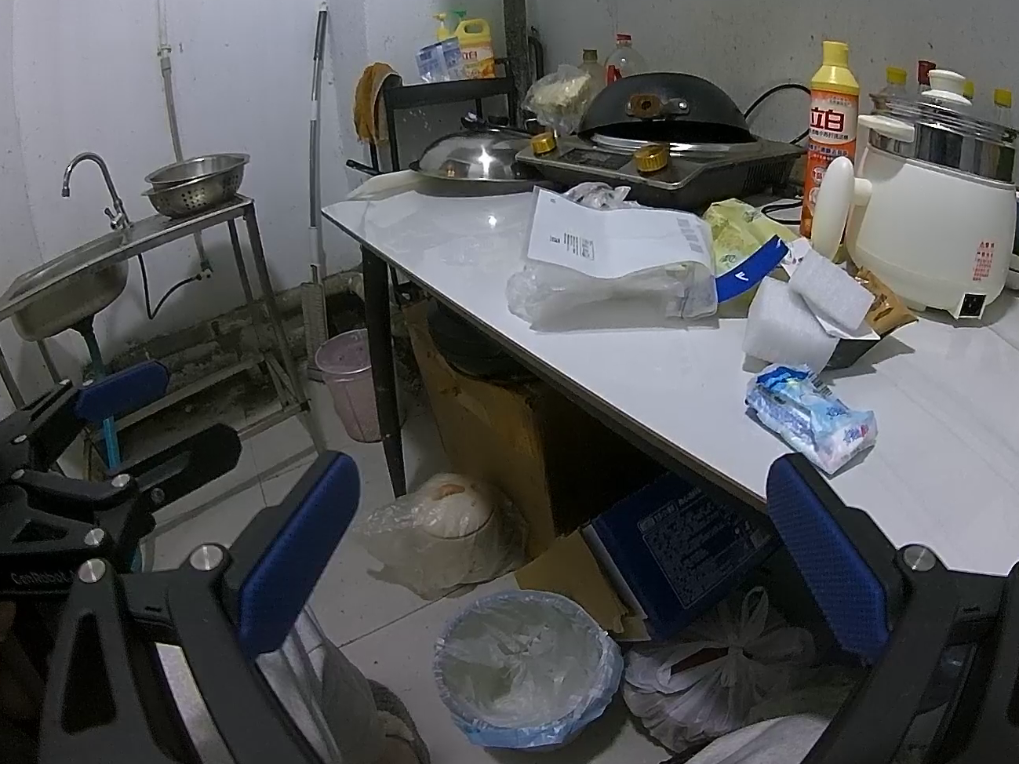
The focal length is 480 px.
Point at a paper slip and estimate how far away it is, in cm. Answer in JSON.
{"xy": [594, 242], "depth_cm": 37.7}
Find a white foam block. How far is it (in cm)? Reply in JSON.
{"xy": [820, 281], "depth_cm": 28.4}
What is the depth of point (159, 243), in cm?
73.7
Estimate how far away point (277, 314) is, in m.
1.028
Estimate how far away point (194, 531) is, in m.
0.917
